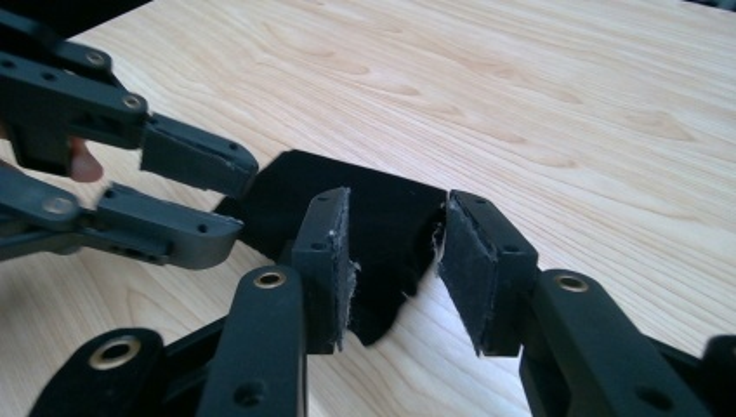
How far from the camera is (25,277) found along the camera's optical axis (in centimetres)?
21.0

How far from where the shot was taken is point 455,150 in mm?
241

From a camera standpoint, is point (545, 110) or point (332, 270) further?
point (545, 110)

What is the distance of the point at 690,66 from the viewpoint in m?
0.271

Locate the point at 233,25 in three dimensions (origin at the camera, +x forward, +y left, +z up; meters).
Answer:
(0.369, 0.131, 0.180)

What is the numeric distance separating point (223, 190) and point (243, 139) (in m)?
0.125

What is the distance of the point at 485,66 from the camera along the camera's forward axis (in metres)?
0.292

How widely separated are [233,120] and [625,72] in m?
0.290

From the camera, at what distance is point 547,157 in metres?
0.231

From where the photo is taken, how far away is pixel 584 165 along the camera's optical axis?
22.4 centimetres

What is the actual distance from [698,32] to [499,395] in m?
0.328

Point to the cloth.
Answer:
[382, 216]

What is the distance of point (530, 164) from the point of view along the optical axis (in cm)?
22.9

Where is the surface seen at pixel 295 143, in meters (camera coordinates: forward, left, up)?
(0.258, 0.049, 0.044)

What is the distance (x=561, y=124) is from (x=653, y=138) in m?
0.054

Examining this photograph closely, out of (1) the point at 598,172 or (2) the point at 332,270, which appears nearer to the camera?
(2) the point at 332,270

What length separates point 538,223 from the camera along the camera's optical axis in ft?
0.666

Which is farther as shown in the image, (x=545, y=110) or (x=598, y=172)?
(x=545, y=110)
